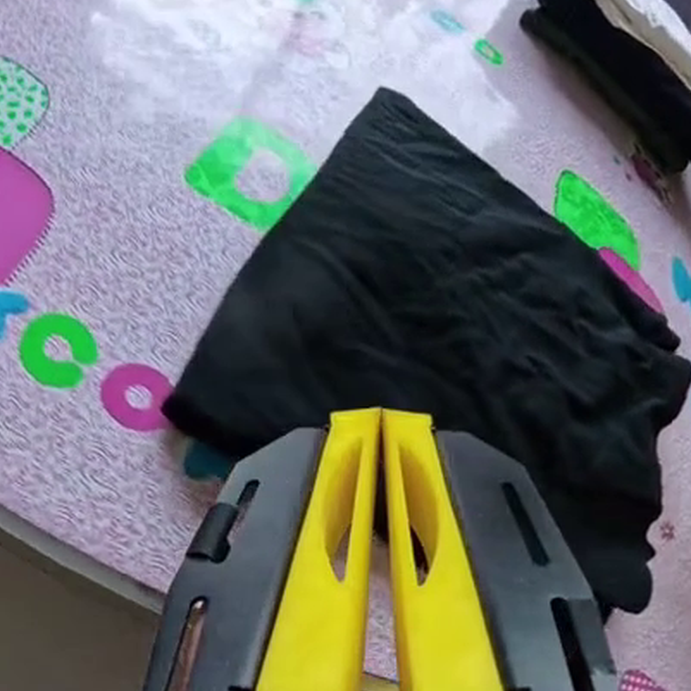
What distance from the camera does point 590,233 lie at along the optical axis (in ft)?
1.575

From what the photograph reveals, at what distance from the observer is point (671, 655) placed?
347mm

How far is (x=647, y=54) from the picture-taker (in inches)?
20.68

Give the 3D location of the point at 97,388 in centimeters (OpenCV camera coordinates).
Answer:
(-13.6, 2.0, 24.8)

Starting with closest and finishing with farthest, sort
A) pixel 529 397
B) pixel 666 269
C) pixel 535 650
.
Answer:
pixel 535 650 → pixel 529 397 → pixel 666 269

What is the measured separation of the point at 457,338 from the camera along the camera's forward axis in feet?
1.008

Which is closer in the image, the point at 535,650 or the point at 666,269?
the point at 535,650

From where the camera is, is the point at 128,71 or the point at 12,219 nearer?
the point at 12,219

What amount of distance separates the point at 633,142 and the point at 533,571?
749mm

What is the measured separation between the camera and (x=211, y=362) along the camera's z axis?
10.20 inches

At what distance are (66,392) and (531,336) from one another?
0.307 m

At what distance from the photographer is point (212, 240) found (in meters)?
0.303

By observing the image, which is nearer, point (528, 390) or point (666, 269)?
point (528, 390)

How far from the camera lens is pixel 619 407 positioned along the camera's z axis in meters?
0.352

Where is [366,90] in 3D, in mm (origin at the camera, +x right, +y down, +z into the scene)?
(14, -228, 409)

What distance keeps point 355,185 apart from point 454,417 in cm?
16.4

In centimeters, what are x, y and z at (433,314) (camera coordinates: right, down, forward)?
(5.5, -2.0, 30.6)

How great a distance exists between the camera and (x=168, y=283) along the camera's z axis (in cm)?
28.3

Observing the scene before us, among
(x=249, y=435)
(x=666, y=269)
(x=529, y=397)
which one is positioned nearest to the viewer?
(x=249, y=435)

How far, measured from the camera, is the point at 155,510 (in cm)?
23.8

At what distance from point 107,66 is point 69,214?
137 millimetres

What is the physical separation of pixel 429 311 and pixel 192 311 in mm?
145

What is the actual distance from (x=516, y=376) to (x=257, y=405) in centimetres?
17.5
